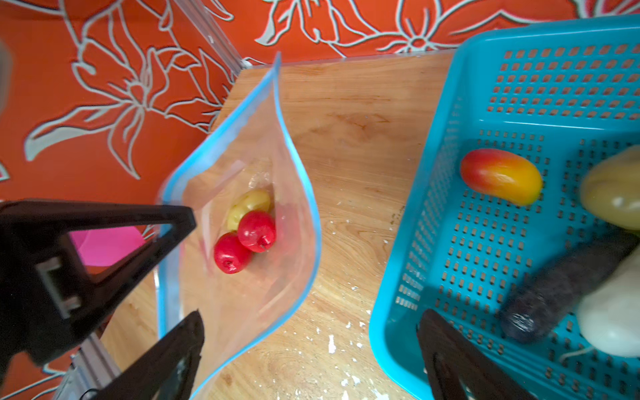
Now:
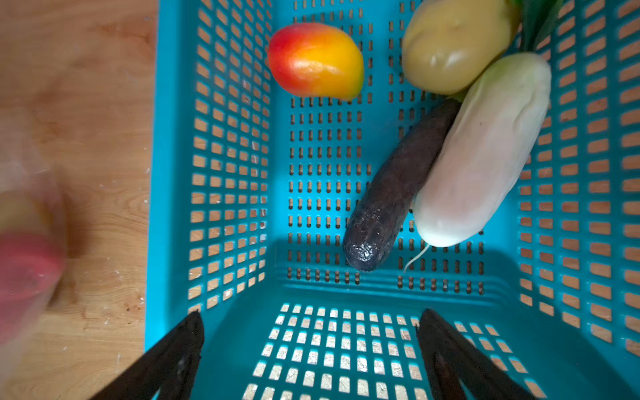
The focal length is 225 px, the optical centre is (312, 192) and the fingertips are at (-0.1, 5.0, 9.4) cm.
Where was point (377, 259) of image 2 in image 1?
[537, 334]
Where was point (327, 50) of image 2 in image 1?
[516, 171]
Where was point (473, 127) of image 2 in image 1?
out of view
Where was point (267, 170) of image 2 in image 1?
[436, 233]
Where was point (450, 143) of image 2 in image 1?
[628, 267]
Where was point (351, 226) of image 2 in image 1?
[513, 298]
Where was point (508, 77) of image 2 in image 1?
out of view
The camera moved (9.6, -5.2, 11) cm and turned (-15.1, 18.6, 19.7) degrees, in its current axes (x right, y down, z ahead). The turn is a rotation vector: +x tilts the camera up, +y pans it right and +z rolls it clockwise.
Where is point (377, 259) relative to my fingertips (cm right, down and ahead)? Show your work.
In image 1: (537, 334)
Lens distortion: small, but non-square pixels can throw off triangulation
Depth ≈ 16.7 cm
Right of the camera ≈ 4.9 cm
Down from the camera ≈ 4.6 cm
Offset = (right, down, depth) - fingertips = (4.9, 4.6, 16.7) - (-0.1, 5.0, 9.4) = (5.0, -0.4, 7.3) cm
If I closed now, would that point be between the fingertips? no
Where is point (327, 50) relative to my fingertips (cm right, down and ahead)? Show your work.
In image 1: (516, 171)
Lens distortion: small
Without the rotation = (516, 171) rotated by (15.1, -18.6, -19.7) degrees = (397, 69)
Disparity in x = 397 - 327 = 70 px
Pixels from centre = 397 - 312 = 85 px
Depth = (focal length × move right - pixels from centre × move ahead) / disparity = (225 × 9.6 - 85 × 11) / 70 = (2160 - 935) / 70 = 1225 / 70 = 17.5 cm
Right of the camera ≈ 1.2 cm
Down from the camera ≈ -10.4 cm
Offset = (right, down, depth) - fingertips = (1.2, -10.4, 17.5) - (-0.1, 5.0, 9.4) = (1.3, -15.4, 8.1) cm
If I closed now, would that point be between the fingertips? no
